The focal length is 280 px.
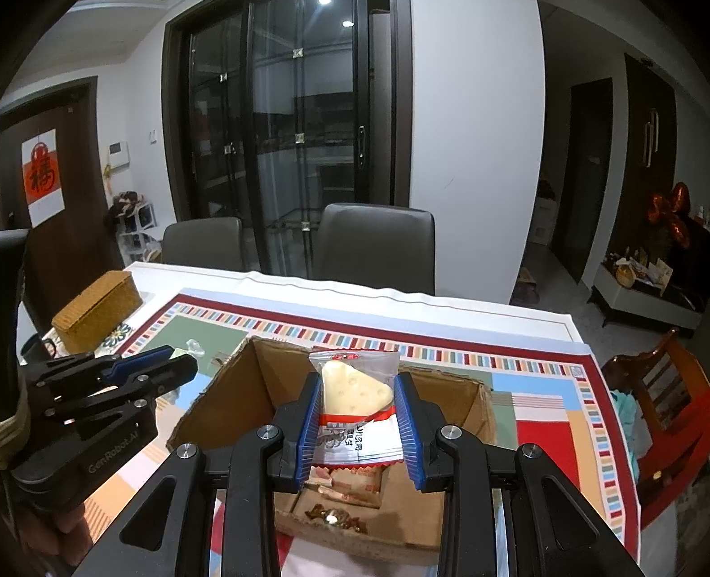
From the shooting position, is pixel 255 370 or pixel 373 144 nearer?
pixel 255 370

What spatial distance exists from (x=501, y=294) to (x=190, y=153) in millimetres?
2128

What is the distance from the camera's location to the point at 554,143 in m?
2.32

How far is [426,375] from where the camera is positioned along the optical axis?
22.2 centimetres

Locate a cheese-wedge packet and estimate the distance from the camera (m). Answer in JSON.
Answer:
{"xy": [357, 396], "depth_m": 0.110}

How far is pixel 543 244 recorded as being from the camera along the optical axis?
281.4 centimetres

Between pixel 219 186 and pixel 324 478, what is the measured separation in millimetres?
1847

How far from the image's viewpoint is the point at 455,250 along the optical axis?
1.26 metres

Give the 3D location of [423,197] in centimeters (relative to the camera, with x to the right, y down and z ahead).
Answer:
(30.9, -41.6, 118.1)

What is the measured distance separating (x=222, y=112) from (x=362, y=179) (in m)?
1.01

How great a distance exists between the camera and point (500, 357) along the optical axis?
423mm

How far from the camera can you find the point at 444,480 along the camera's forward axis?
0.06m

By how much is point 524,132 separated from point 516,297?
998 mm

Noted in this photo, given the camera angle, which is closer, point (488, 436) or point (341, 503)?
point (488, 436)

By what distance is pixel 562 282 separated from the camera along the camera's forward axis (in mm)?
2067

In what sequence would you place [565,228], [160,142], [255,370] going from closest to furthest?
1. [255,370]
2. [160,142]
3. [565,228]

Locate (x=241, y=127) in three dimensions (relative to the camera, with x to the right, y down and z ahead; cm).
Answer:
(-66.8, -95.9, 133.8)

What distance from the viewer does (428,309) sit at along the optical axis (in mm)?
550
